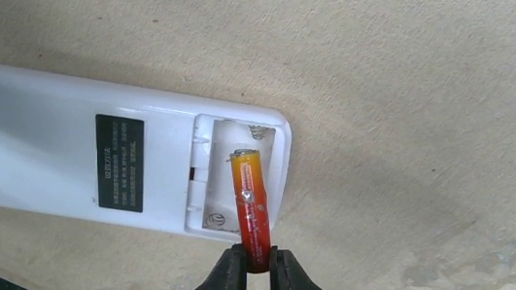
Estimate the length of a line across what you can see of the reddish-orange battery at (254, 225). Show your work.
Actual size ≈ 4.2 cm
Endpoints: (244, 149), (261, 271)
Size in the image = √((261 − 244)² + (271 − 149)²) = 123 px
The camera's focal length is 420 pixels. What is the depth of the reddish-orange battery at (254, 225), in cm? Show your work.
Depth = focal length × actual size / size in the image = 420 × 4.2 / 123 = 14.3 cm
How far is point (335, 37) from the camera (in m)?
0.151
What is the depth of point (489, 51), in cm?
15.1
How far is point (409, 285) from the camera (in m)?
0.194
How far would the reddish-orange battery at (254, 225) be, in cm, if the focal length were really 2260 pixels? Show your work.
Depth = focal length × actual size / size in the image = 2260 × 4.2 / 123 = 77.2 cm
